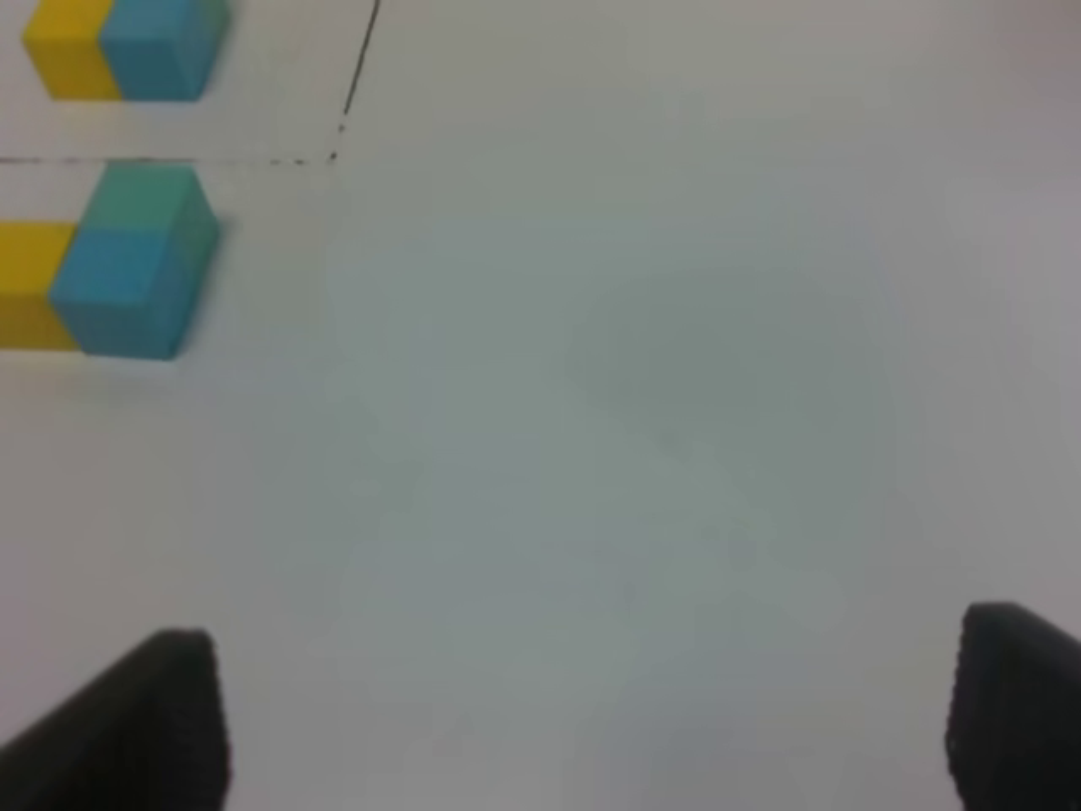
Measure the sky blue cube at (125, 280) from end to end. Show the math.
True size ≈ 5.2 cm
Opposite edges: (119, 355), (130, 232)
Size in the image = √((130 - 119)² + (355 - 232)²) = 123 px
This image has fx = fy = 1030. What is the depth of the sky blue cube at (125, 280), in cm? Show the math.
Distance = focal length × true size / size in the image = 1030 × 5.2 / 123 = 43.5 cm
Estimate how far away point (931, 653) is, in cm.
35.6
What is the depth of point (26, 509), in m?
0.397
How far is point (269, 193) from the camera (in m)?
0.496
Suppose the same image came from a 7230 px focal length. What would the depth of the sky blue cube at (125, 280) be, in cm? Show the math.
Distance = focal length × true size / size in the image = 7230 × 5.2 / 123 = 305.7 cm
